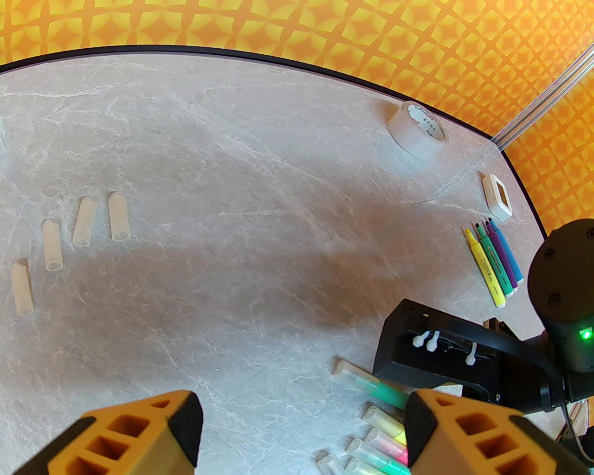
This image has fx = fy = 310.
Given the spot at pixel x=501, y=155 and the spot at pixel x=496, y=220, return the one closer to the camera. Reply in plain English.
Measured from the camera, the closer of the spot at pixel x=501, y=155 and the spot at pixel x=496, y=220 is the spot at pixel x=496, y=220.

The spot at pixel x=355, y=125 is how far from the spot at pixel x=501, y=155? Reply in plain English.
The direct distance between the spot at pixel x=501, y=155 and the spot at pixel x=355, y=125 works out to 20.9 inches.

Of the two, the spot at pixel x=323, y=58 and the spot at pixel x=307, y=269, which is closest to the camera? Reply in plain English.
Comparing how far the spot at pixel x=323, y=58 and the spot at pixel x=307, y=269 are from the camera, the nearer is the spot at pixel x=307, y=269.

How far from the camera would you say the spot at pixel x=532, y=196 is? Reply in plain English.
The distance between the camera and the spot at pixel x=532, y=196 comes out to 25.7 inches.

